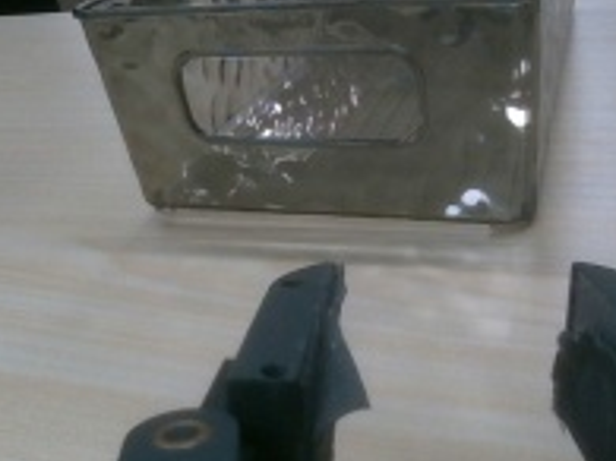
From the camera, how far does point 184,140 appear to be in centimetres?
25.4

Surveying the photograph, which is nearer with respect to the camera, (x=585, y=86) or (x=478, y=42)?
(x=478, y=42)

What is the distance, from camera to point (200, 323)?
0.722 ft

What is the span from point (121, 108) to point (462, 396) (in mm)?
160

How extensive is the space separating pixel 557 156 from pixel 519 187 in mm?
59

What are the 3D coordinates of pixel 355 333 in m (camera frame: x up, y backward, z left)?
(-0.030, -0.201, -0.014)

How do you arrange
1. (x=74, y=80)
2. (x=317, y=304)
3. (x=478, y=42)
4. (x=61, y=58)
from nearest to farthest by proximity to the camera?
(x=317, y=304) → (x=478, y=42) → (x=74, y=80) → (x=61, y=58)

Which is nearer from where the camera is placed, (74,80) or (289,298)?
(289,298)

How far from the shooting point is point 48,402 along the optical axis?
8.02 inches

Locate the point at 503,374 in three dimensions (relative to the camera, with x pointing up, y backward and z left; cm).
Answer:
(-3.8, -17.5, -5.2)

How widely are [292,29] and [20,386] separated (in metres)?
0.134

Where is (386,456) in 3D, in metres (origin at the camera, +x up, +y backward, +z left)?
(-0.054, -0.161, -0.019)

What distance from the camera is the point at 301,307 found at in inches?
3.47

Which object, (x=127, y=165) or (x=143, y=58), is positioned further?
(x=127, y=165)

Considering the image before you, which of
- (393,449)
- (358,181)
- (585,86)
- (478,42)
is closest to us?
(393,449)

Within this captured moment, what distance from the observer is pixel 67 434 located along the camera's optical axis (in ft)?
0.625

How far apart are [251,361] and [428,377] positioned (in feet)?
0.371

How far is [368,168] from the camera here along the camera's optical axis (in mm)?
231

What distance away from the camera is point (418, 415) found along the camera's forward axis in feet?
0.557

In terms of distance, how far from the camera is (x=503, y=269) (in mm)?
211

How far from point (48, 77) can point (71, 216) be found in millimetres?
207

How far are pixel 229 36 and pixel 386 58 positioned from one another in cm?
5.1

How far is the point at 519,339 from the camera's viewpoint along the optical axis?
184 mm
